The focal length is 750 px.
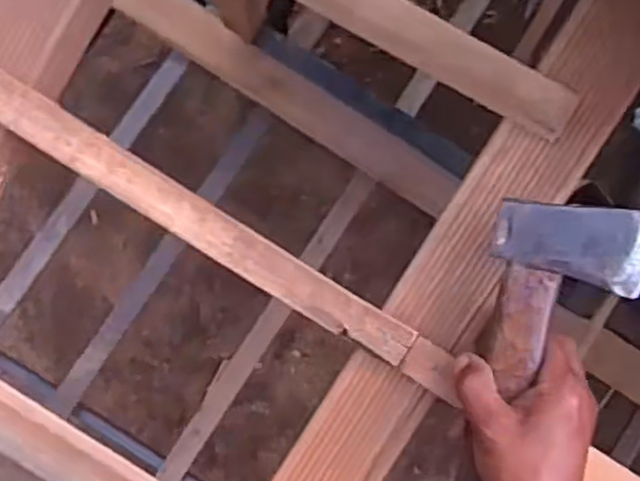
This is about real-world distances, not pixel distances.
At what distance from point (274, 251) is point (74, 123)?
16.4 cm

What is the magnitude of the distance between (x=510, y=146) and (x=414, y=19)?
109 mm

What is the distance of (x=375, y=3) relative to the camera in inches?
21.38

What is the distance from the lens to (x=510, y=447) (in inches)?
17.42

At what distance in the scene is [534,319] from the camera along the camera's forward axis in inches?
18.29

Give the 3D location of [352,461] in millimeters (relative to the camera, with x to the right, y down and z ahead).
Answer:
(26, 168, 548)

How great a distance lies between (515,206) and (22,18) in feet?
1.25

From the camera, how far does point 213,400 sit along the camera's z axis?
288.9 centimetres

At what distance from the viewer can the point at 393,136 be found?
295.2 centimetres

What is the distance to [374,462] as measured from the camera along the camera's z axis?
545 millimetres

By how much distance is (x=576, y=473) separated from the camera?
1.447 ft

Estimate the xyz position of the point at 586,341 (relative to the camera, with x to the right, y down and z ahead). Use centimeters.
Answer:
(99.5, 37.8, 270.1)

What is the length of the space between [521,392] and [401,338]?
0.313 feet

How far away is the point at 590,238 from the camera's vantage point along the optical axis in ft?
1.47

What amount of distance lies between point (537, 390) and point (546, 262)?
80 millimetres

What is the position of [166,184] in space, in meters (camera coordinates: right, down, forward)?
(-0.106, -0.036, 0.543)

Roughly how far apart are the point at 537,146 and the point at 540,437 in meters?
0.21

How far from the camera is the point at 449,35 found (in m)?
0.53
